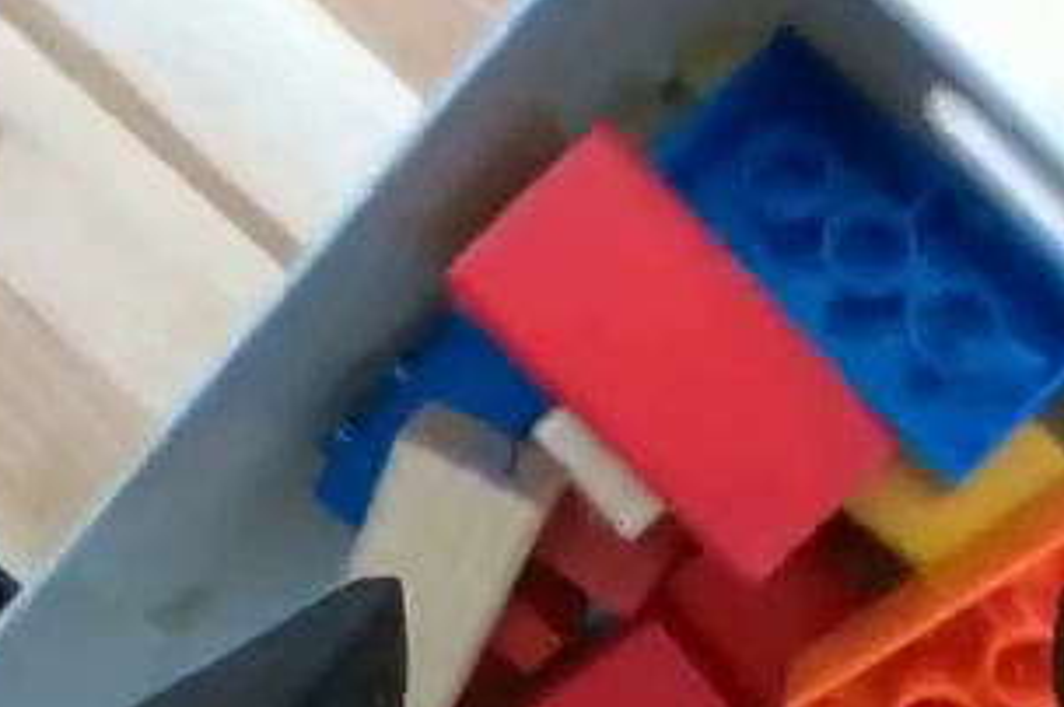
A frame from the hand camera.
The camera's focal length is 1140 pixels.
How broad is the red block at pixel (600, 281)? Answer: 2.8 cm.
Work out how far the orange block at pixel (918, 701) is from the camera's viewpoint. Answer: 16.8 cm.
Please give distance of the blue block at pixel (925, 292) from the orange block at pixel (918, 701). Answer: 6.0 cm.
